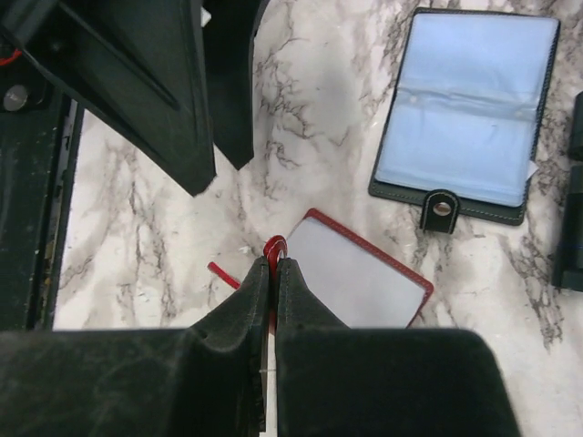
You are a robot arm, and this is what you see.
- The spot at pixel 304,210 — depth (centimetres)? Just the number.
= 27.4
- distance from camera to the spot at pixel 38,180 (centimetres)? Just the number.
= 34.5
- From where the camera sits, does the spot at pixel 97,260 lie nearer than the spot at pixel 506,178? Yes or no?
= no
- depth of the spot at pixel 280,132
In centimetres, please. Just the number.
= 29.4
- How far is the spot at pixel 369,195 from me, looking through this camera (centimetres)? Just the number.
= 26.4
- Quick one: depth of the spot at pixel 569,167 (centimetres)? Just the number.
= 23.6
